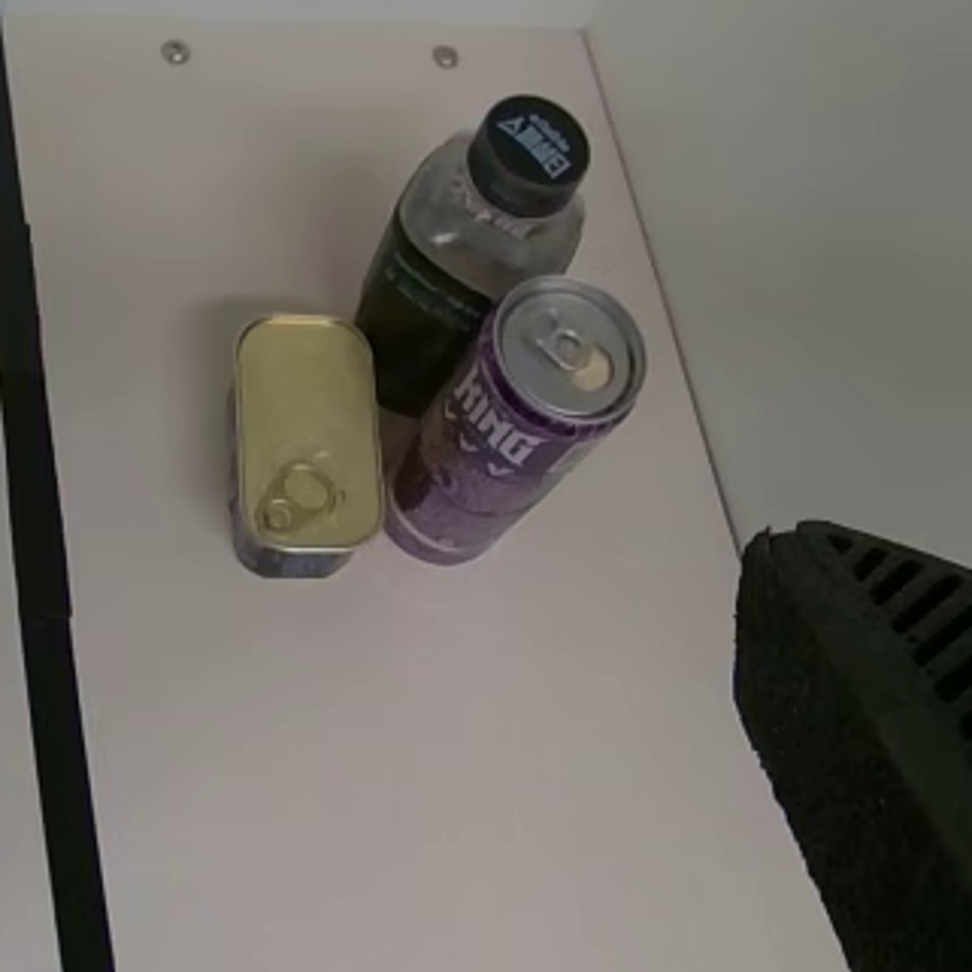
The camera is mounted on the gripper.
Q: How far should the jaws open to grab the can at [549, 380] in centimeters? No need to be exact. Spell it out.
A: five centimetres
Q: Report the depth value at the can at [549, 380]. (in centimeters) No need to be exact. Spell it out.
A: thirty-nine centimetres
